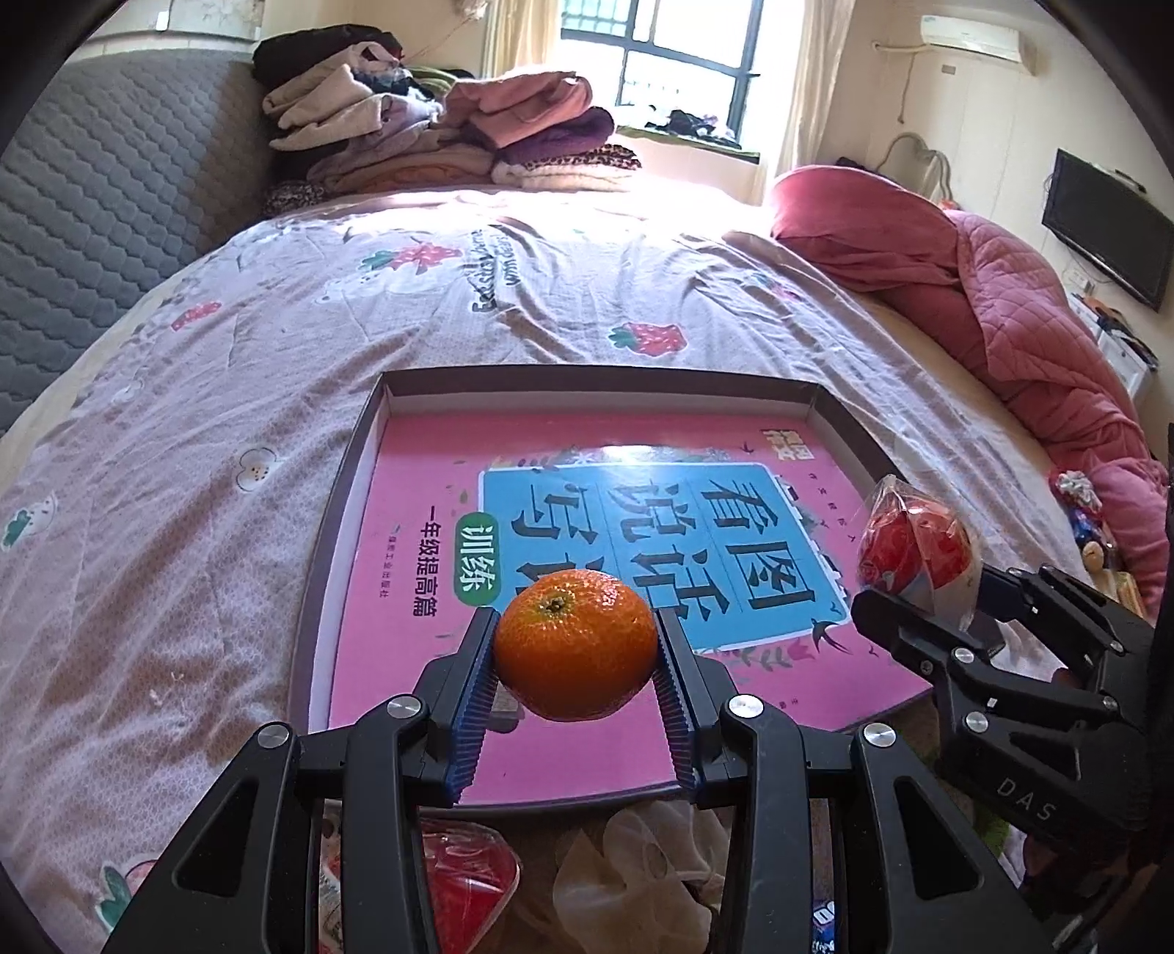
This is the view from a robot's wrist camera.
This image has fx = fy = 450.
Edge to edge, the tangerine spans 1.5 in.
The range from the camera to the tangerine is 3.8 in.
